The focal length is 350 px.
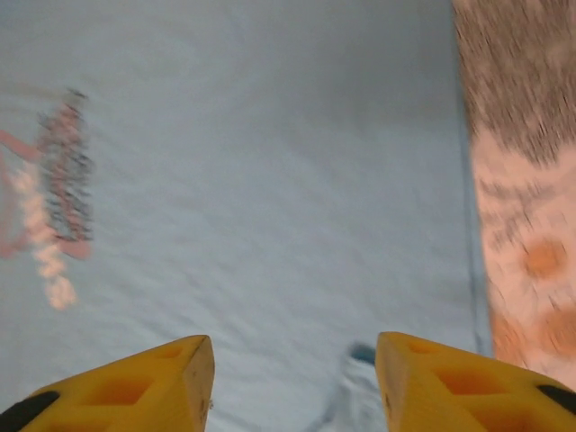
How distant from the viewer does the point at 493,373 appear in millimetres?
68

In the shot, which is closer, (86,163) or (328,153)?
(328,153)

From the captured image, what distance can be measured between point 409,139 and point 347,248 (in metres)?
0.075

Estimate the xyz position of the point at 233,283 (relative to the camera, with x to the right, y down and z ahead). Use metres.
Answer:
(-0.041, 0.048, 0.251)

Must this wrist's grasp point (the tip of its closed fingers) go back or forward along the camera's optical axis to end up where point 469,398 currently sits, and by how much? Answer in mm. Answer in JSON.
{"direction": "back", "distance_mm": 33}

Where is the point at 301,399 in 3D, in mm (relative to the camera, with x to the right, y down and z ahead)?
(7, 123, 234)

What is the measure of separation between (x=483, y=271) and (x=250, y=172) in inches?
6.14

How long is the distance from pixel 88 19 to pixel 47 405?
1.130 ft

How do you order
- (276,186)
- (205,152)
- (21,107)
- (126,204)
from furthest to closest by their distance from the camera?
(21,107) > (126,204) > (205,152) > (276,186)

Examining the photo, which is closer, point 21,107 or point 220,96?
point 220,96

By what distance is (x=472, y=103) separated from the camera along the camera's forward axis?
0.190 m

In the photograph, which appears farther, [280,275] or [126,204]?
[126,204]

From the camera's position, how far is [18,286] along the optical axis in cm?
35.2

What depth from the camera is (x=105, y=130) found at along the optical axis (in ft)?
0.978

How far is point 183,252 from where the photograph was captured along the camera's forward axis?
26.8 cm

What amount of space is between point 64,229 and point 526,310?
1.193 ft

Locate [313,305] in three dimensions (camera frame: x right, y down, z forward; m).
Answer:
(0.015, 0.058, 0.229)

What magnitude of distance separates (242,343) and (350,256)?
0.332 feet

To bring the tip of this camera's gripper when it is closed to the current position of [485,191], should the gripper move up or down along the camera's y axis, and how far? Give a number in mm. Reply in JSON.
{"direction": "up", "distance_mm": 49}

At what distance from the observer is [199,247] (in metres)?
0.263

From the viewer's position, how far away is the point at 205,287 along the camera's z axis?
261 millimetres

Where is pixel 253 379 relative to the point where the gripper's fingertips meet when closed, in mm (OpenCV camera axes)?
(-28, 80, 154)

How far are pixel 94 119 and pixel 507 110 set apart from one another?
1.021ft

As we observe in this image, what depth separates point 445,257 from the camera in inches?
7.78

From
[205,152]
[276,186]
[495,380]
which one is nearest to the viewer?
[495,380]

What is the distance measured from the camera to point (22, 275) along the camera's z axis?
1.148 ft

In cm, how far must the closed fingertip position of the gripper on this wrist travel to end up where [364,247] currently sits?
13.1
